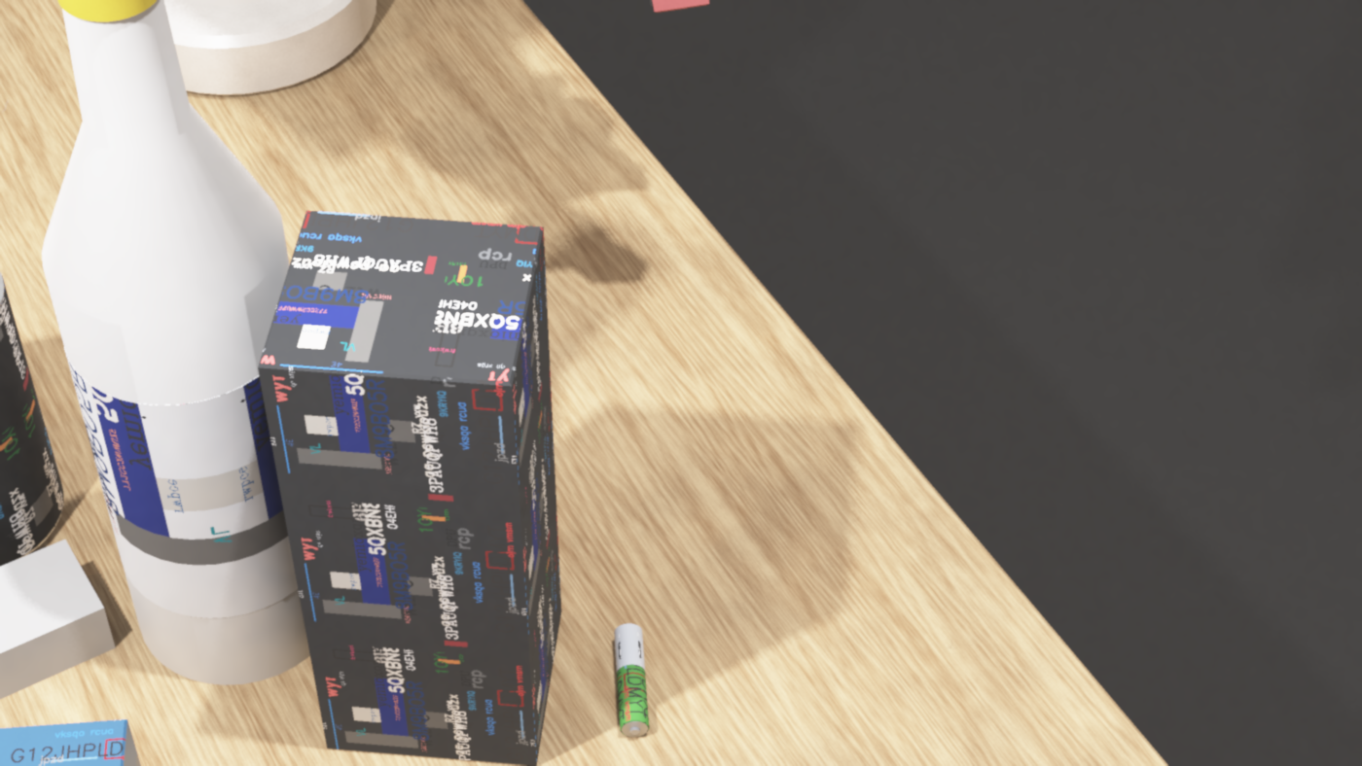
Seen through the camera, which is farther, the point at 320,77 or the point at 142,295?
the point at 320,77

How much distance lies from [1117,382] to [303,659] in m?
1.280

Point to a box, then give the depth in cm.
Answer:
[419, 480], 69.7 cm

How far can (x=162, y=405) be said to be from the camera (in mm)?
719

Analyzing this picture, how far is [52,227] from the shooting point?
705 millimetres

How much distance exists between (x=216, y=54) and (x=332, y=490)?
1.305 feet

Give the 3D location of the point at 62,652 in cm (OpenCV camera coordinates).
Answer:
(-22.6, 9.9, 82.5)

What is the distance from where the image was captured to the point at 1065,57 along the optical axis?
2.317m

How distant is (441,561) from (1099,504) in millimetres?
1251

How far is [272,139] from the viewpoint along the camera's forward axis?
3.415 ft

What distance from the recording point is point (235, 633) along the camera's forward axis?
0.806 m

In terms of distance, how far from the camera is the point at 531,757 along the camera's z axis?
80.0 cm

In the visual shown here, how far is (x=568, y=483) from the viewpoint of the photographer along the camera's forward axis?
0.897m

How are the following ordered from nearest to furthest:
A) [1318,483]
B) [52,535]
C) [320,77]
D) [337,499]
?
1. [337,499]
2. [52,535]
3. [320,77]
4. [1318,483]

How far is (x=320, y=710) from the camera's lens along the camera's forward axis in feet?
2.594

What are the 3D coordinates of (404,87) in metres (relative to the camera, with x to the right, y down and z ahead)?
(-0.131, -0.140, 1.068)

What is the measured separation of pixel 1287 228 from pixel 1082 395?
312 millimetres

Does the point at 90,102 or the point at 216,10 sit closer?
the point at 90,102
